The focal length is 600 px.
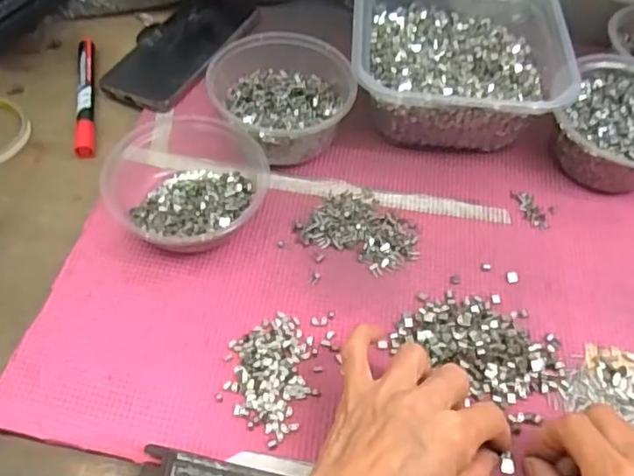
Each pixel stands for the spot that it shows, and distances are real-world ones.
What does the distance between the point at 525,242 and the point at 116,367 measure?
0.307 m

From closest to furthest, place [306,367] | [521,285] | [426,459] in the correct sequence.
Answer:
[426,459] < [306,367] < [521,285]

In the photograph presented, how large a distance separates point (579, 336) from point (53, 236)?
383 millimetres

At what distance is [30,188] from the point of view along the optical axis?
47.8 cm

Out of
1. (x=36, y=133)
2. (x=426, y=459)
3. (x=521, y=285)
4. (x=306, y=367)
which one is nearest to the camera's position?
(x=426, y=459)

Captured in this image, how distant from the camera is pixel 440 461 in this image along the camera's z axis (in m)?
0.291

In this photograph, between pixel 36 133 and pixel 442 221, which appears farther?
pixel 36 133

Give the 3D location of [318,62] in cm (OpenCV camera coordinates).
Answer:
(0.1, -15.0, 51.2)

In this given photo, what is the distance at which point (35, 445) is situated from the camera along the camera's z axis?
364 millimetres

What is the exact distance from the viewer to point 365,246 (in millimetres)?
445

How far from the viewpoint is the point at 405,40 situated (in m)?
0.517

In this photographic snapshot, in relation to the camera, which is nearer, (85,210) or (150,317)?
(150,317)

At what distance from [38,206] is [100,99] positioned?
121 mm

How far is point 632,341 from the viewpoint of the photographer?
1.346 feet

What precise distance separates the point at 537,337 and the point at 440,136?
176 mm

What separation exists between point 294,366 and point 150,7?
405mm

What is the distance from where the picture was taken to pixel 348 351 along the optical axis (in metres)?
0.341

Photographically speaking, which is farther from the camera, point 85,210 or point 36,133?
point 36,133

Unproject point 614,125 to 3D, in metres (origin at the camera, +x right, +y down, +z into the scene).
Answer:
(0.229, -0.087, 0.463)

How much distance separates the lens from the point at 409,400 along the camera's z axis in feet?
1.010

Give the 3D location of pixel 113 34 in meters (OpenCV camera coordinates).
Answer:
(-0.202, -0.202, 0.597)

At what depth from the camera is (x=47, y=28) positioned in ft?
1.941

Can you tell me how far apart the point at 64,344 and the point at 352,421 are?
200mm
